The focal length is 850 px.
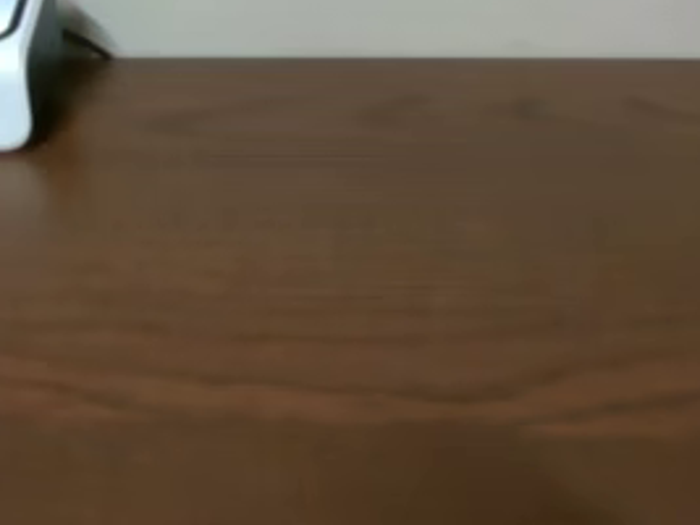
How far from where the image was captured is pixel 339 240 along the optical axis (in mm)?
425

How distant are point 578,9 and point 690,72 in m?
0.09

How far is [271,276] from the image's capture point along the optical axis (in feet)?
1.32

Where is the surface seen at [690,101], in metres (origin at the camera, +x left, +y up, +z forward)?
(-0.216, 0.104, 0.549)

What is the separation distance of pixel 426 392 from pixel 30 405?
15.6 centimetres

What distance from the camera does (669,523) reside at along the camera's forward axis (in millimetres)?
297

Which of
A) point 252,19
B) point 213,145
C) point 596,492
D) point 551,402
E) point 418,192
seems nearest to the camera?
point 596,492

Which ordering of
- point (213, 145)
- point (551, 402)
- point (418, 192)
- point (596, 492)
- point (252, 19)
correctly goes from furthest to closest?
point (252, 19) → point (213, 145) → point (418, 192) → point (551, 402) → point (596, 492)

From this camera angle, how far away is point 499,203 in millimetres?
452

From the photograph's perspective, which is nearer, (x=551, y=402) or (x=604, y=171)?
(x=551, y=402)

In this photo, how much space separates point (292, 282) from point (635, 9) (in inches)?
13.19

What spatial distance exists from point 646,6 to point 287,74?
0.25 m

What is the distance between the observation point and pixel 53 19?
0.54 meters

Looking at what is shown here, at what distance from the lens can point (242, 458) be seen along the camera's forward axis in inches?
12.41

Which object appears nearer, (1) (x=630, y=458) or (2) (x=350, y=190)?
(1) (x=630, y=458)

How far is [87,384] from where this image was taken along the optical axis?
344mm

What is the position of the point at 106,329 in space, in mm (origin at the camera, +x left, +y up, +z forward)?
(107, -29, 371)

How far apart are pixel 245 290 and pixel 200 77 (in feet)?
0.79

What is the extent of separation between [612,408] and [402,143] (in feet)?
0.72

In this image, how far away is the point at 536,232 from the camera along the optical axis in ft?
1.42

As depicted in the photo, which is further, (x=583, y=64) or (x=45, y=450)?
(x=583, y=64)

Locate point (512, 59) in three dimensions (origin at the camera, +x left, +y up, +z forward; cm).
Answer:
(-11.4, 14.5, 60.1)

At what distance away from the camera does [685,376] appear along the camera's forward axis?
35.2 cm
